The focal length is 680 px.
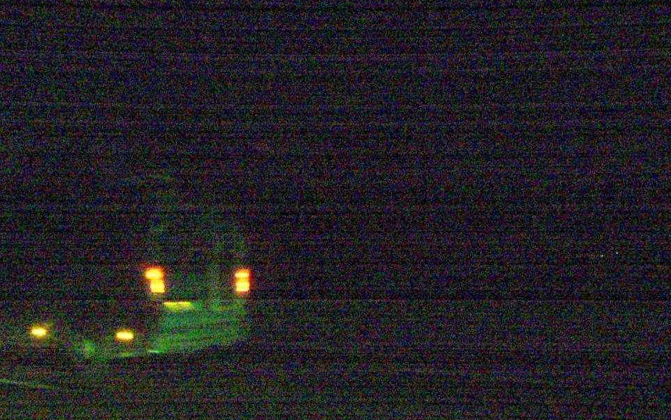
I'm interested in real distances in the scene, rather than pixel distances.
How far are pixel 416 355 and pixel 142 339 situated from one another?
4985 millimetres

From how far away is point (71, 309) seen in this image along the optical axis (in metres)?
9.42

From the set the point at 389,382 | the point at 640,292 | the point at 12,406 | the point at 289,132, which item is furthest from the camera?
the point at 289,132

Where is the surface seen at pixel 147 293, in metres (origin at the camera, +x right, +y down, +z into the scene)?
(-2.43, 1.03, 8.68)

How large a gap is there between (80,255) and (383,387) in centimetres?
455

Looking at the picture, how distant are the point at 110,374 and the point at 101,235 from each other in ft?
6.19

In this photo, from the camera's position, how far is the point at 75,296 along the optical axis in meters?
9.38

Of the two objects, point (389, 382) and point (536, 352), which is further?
point (536, 352)

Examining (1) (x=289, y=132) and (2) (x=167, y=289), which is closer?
(2) (x=167, y=289)

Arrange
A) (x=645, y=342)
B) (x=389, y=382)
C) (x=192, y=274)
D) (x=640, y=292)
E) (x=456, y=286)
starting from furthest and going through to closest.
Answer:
(x=456, y=286) → (x=640, y=292) → (x=645, y=342) → (x=389, y=382) → (x=192, y=274)

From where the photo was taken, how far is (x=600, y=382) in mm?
9001

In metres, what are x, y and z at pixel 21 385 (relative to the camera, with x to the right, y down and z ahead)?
(-3.93, 2.11, 8.31)

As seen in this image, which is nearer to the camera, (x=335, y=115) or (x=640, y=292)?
(x=640, y=292)

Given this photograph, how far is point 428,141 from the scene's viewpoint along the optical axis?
23.5m

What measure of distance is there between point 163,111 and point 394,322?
16.7m

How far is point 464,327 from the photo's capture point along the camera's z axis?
47.9ft

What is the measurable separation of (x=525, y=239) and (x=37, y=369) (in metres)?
12.3

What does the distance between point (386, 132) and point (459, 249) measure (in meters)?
5.64

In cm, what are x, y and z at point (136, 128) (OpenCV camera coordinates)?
(-829, -325, 2840)

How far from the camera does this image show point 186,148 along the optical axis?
2820 centimetres

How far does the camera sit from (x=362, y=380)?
30.0ft

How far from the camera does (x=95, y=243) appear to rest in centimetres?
939

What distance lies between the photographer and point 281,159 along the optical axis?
22.4 meters
